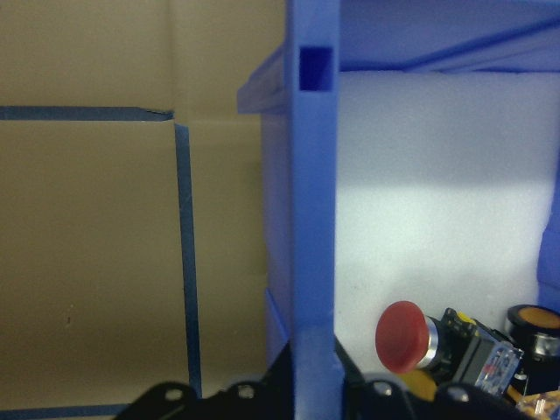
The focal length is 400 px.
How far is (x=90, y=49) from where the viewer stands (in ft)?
0.933

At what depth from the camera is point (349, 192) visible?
0.279m

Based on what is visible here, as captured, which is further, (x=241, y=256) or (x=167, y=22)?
(x=241, y=256)

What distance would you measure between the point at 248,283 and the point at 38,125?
0.639 ft

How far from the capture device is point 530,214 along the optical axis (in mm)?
308

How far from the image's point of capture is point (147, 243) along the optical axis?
314 mm

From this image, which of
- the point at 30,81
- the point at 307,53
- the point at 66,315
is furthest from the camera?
the point at 66,315

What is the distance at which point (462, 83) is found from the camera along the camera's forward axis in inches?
10.86

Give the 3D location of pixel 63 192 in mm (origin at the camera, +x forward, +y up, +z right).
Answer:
(300, 12, -163)

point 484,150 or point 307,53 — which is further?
point 484,150

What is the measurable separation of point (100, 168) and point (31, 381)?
0.184 m

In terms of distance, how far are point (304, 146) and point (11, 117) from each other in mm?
277

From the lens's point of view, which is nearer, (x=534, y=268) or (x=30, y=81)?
(x=30, y=81)

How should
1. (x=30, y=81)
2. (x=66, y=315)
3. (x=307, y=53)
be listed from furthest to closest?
(x=66, y=315) > (x=30, y=81) > (x=307, y=53)

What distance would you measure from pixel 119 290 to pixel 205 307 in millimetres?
68

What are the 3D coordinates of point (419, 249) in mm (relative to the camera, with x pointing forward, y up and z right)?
(299, -30, 100)

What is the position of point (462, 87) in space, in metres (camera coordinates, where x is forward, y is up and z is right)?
(0.277, 0.083, 0.123)

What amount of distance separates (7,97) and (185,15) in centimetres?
13.8

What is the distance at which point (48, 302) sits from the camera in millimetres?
314

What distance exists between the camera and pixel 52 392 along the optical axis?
1.076 ft

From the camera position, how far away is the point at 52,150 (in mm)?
294

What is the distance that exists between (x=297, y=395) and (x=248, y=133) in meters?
0.224

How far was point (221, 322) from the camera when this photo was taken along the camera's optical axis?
0.333 m
